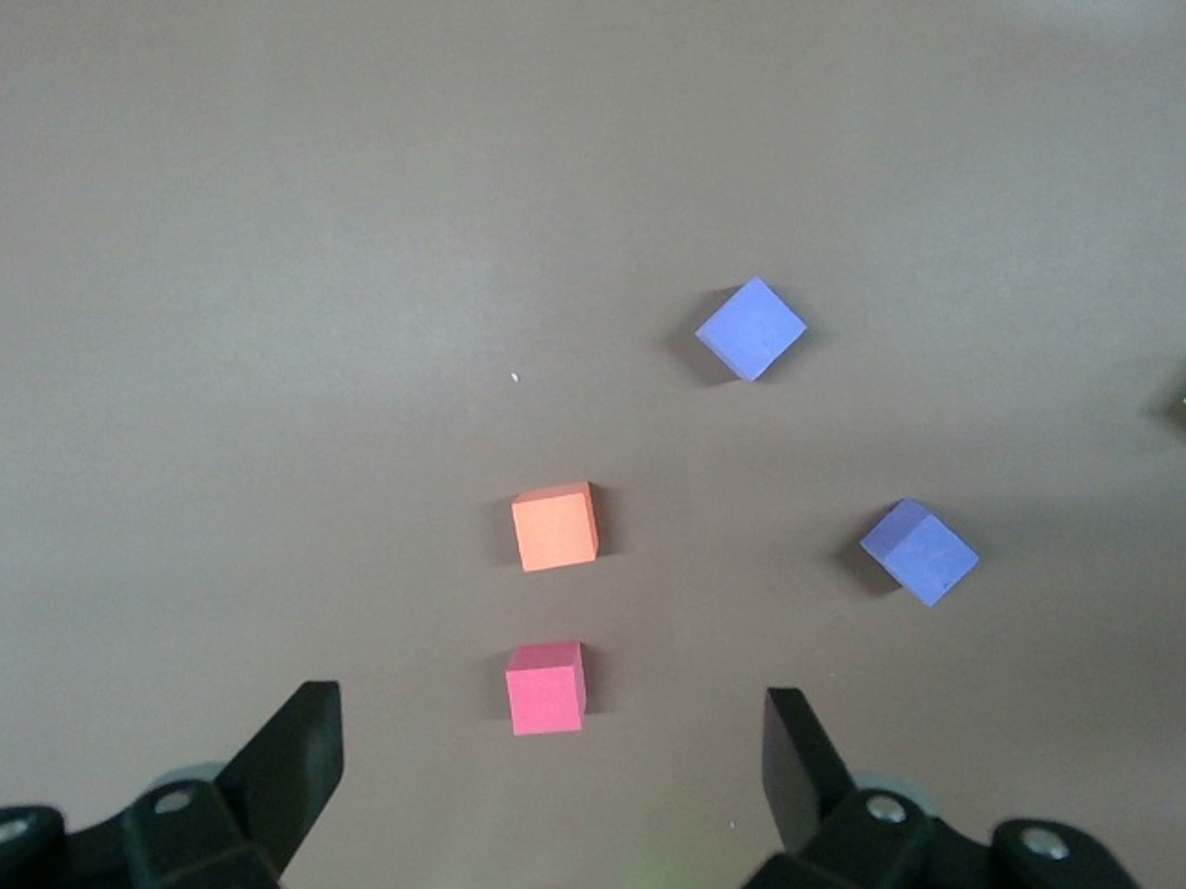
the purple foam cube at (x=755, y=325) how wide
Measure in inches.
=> ~2.6 in
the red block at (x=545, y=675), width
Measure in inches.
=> ~2.7 in
